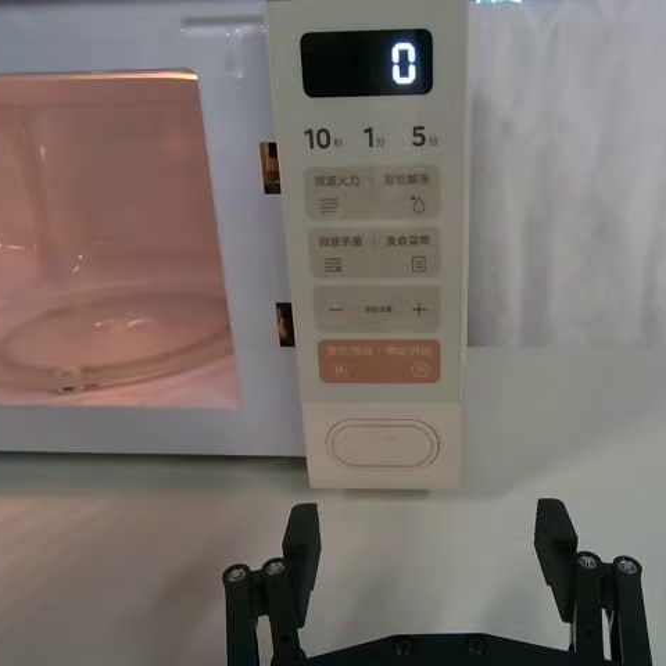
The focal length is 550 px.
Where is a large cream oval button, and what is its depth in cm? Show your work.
Location: (361, 443)
Edge pixels: (326, 443), (437, 443)
Apparent size = 437 - 326 = 111 px
Actual size ≈ 5.7 cm
Depth = focal length × actual size / apparent size = 550 × 5.7 / 111 = 28.2 cm
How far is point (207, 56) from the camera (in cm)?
22.0
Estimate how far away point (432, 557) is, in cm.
26.5
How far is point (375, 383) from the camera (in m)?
0.268
